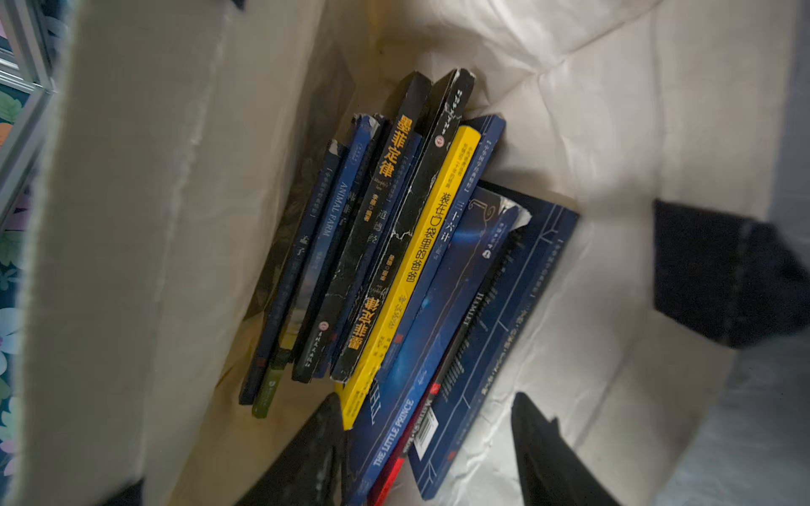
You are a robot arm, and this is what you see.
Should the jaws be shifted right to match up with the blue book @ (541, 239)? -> yes
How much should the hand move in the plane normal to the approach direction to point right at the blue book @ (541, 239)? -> right 6.4 centimetres, up 2.4 centimetres
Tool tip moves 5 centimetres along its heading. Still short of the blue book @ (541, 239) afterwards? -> yes
